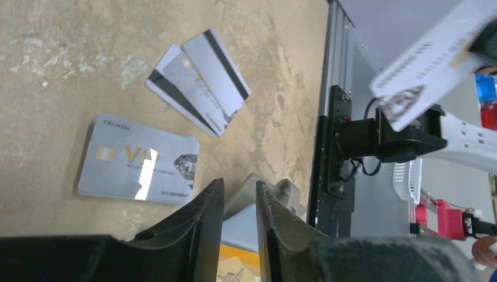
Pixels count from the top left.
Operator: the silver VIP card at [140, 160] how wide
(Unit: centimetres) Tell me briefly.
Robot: Around 5.5 centimetres across.
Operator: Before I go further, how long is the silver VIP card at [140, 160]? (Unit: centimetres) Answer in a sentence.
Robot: My estimate is 8.5 centimetres.
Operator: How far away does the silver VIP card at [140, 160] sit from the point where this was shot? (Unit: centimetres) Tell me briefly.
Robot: Around 19.0 centimetres.
